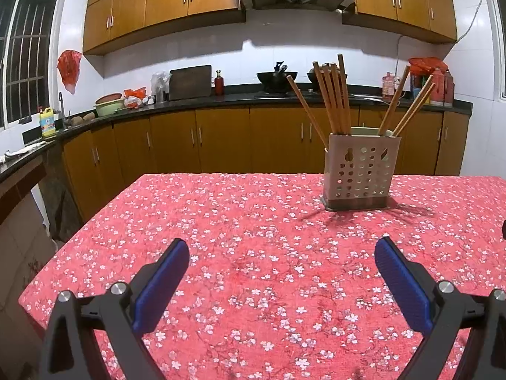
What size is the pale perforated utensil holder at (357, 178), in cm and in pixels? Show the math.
True size ≈ 15.7 cm
Edges: (358, 209), (364, 127)
Size in the image = sqrt((364 - 358)^2 + (209 - 127)^2) = 82 px
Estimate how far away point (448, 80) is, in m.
1.554
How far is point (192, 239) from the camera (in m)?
0.325
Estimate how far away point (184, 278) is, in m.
0.250
